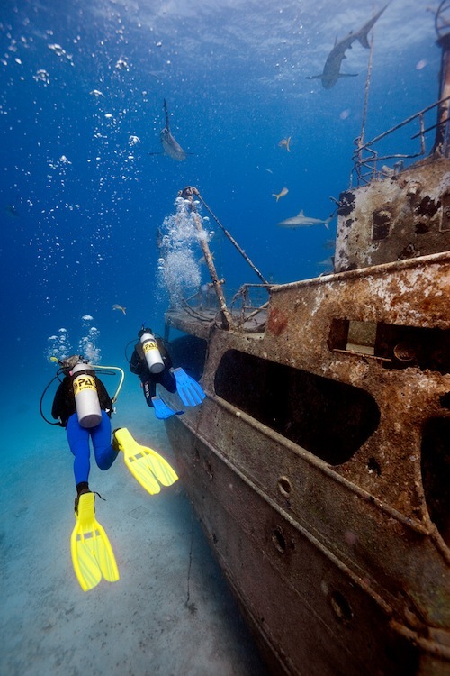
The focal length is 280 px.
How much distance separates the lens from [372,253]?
12.1 ft

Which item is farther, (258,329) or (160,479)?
(258,329)

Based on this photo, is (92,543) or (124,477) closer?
(92,543)

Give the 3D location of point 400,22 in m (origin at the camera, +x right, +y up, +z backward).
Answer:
(13.96, 25.16, -22.03)

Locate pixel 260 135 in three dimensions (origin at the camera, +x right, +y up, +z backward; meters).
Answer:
(8.65, 49.15, -67.19)

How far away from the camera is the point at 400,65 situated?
30.5 meters

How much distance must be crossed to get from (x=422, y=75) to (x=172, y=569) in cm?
5573

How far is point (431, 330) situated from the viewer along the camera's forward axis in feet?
5.97

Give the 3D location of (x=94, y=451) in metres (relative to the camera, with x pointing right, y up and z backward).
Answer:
(-1.81, -1.57, -3.85)

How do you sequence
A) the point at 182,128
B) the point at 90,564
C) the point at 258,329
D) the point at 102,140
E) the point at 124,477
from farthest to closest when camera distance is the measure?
the point at 102,140, the point at 182,128, the point at 124,477, the point at 258,329, the point at 90,564

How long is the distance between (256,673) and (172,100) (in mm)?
52436

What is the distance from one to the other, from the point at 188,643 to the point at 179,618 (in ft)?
1.20

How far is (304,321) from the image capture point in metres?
2.58

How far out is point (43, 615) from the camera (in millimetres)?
4793

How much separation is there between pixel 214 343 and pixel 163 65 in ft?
119

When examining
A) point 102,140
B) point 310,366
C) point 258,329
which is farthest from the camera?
point 102,140

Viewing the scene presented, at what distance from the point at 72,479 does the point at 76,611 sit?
5125 millimetres

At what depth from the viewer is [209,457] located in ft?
12.8

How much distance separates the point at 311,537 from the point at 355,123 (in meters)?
88.1

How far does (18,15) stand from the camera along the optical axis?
16.9 meters

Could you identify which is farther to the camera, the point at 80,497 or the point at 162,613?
the point at 162,613

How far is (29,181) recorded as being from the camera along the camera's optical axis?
7194cm

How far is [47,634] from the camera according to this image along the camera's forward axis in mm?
4477
